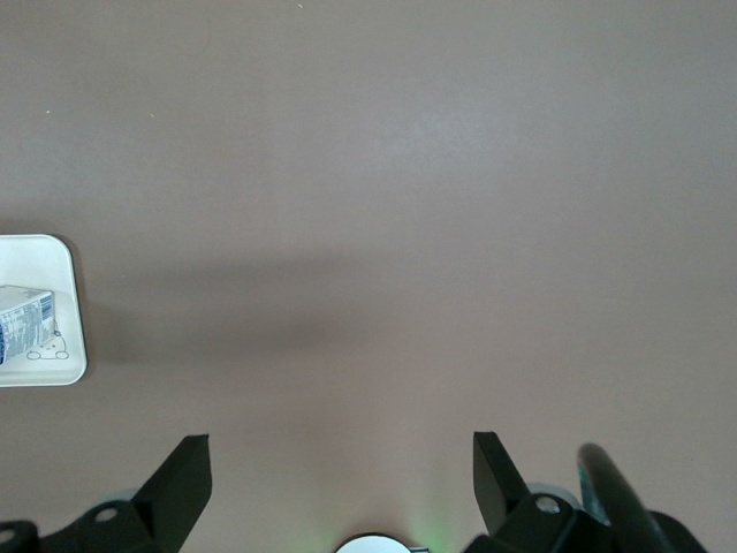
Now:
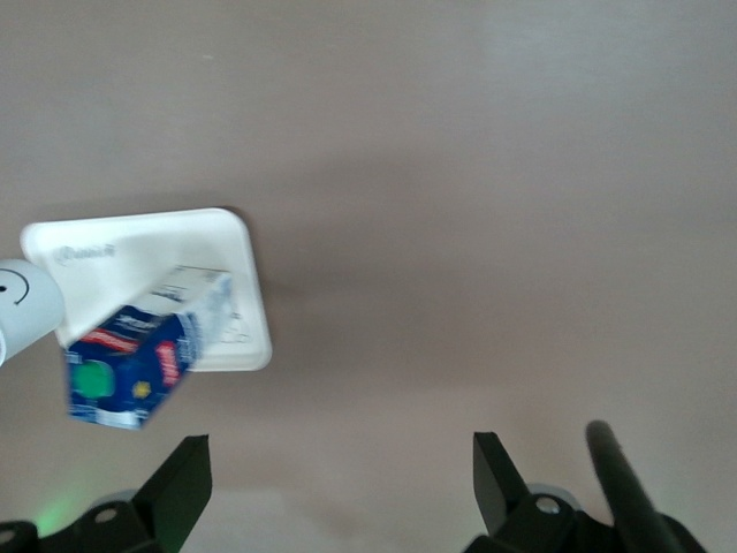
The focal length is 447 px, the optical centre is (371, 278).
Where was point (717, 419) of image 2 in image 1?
[463, 427]
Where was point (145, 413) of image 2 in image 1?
out of view
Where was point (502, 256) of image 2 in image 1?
[286, 287]
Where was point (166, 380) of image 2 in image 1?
out of view
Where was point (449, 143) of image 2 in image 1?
[241, 195]
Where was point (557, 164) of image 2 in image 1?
[323, 216]
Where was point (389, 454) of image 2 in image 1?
hidden
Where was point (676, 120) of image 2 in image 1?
[403, 191]
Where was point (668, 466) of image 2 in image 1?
[432, 471]
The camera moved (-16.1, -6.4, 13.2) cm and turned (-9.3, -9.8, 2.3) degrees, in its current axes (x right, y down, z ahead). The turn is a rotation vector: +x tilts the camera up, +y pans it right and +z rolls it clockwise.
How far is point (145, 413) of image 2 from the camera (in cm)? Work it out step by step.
Match in image 1: out of view, so can't triangulate
Depth by eye ≈ 41.4 cm
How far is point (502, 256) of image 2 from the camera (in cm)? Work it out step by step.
Match in image 1: (286, 287)
Lens distortion: small
Corrected for the turn = (286, 287) rotated by (9.3, 9.8, -2.3) degrees = (362, 216)
Shift in x = 362 - 502 = -140 px
Pixels from centre = 362 - 371 = -9 px
Depth = (focal length × move right - pixels from centre × move ahead) / shift = (447 × (-16.1) - (-9) × 13.2) / (-140) = (-7196.7 - (-118.8)) / (-140) = -7077.9 / (-140) = 50.6 cm
